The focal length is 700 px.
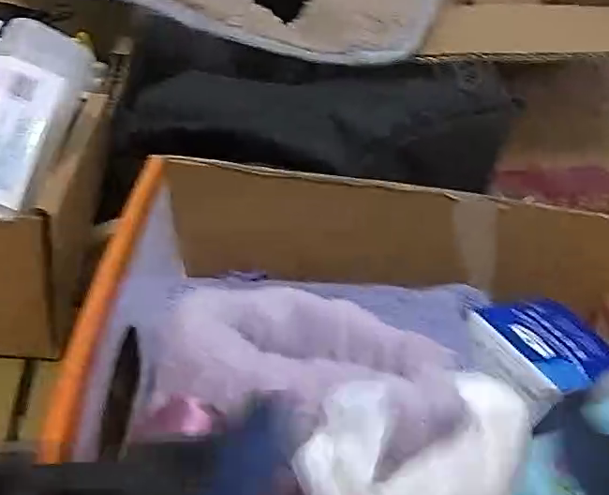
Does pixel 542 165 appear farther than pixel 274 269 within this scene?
Yes

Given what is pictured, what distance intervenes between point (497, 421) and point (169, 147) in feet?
0.760

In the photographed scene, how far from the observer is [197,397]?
6.81 inches

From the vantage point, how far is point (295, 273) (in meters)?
0.314

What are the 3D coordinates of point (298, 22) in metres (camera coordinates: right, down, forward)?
(-0.006, -0.137, 0.415)

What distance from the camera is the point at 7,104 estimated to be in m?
0.245

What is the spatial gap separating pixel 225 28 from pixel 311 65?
56 mm

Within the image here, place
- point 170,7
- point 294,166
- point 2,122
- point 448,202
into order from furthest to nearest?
point 170,7
point 294,166
point 448,202
point 2,122

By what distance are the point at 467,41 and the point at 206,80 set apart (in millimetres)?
153

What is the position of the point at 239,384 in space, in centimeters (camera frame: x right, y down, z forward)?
(-1.7, 3.5, 17.9)

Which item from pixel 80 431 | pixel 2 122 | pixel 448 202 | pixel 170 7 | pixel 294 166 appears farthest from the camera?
pixel 170 7

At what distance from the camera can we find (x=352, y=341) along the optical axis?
218 mm

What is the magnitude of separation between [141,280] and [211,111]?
12.4cm

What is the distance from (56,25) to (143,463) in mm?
418

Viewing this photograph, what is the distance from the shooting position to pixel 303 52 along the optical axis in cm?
35.7

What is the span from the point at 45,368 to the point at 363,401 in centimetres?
15.4

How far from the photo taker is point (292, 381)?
0.182 m

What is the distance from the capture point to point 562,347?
26.8 centimetres

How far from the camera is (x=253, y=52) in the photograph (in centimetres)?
37.8

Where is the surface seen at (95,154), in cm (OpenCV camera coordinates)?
(-9.8, -4.2, 31.4)

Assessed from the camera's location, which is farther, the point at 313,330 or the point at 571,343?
the point at 571,343

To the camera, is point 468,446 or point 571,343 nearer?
point 468,446

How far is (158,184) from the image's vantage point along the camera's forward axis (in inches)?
10.90
